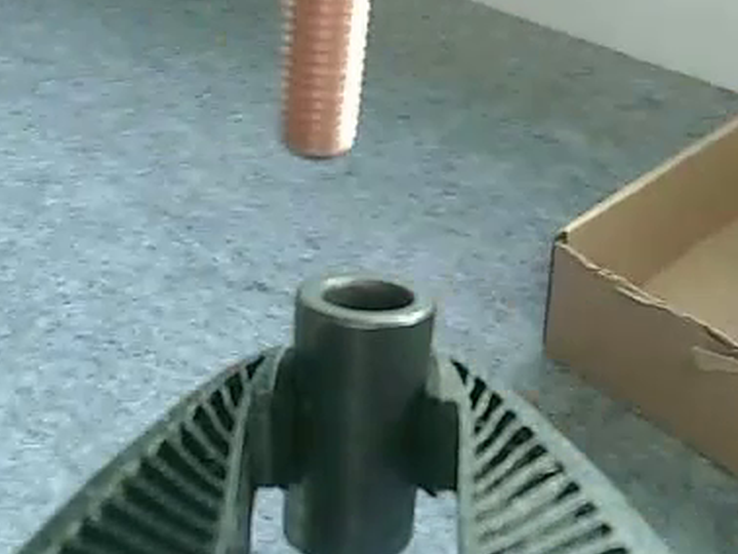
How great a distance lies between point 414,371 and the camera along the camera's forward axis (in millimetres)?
113

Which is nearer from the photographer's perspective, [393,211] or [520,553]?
[520,553]

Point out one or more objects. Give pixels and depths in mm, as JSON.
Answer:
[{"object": "sleeve", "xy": [354, 488], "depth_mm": 116}]

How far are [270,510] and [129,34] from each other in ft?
1.24

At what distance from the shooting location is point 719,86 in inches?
19.09

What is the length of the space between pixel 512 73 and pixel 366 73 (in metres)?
0.09

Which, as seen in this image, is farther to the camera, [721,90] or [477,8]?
[477,8]

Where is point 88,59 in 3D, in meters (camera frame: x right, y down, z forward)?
(-0.164, -0.128, 0.516)

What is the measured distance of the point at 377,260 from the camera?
0.36 m

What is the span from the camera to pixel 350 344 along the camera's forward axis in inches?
4.30

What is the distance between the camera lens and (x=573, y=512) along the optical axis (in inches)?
3.59

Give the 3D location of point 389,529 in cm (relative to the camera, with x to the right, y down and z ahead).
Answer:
(0.3, 3.3, 11.9)

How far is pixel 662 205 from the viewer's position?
31.9cm

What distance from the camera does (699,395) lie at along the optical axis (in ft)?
0.86

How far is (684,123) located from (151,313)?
0.943 feet

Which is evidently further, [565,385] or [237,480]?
[565,385]

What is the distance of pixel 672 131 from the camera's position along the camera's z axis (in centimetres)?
44.4

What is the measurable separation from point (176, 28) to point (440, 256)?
28.9 cm
